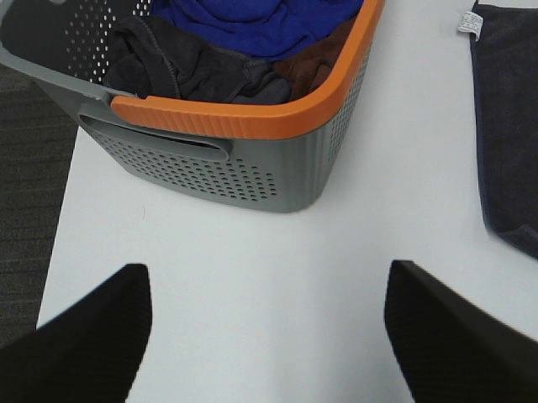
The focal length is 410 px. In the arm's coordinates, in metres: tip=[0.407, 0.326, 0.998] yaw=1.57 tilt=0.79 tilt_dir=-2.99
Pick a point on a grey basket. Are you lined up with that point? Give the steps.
Grey basket: at (271, 175)
Going straight down, the gripper lands at: (303, 342)
Offset right in the image ~ -0.018 m
Offset up in the image ~ 0.118 m
Image right, in the arm's axes = (cos(yaw), sin(yaw)) = (cos(1.57), sin(1.57)) = (0.001, 1.000)
Image up, in the arm's axes = (-sin(yaw), cos(yaw)) = (-1.000, 0.001)
Move = offset right * image right + offset up * image up = -0.018 * (0.001, 1.000) + 0.118 * (-1.000, 0.001) = (-0.118, -0.018) m
Goal = tip + move = (0.407, 0.326) + (-0.118, -0.018) = (0.289, 0.308) m
Length of the move = sqrt((-0.118)**2 + (-0.018)**2) = 0.119 m
Lined up (within 0.02 m)? 0.119 >= 0.02, so no
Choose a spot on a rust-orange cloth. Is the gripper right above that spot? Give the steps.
Rust-orange cloth: at (307, 69)
Going straight down, the gripper lands at: (303, 342)
Offset right in the image ~ 0.012 m
Offset up in the image ~ 0.220 m
Image right, in the arm's axes = (cos(yaw), sin(yaw)) = (cos(1.57), sin(1.57)) = (0.001, 1.000)
Image up, in the arm's axes = (-sin(yaw), cos(yaw)) = (-1.000, 0.001)
Move = offset right * image right + offset up * image up = 0.012 * (0.001, 1.000) + 0.220 * (-1.000, 0.001) = (-0.220, 0.012) m
Goal = tip + move = (0.407, 0.326) + (-0.220, 0.012) = (0.187, 0.338) m
Length of the move = sqrt((-0.220)**2 + 0.012**2) = 0.220 m
Lined up (within 0.02 m)? 0.220 >= 0.02, so no
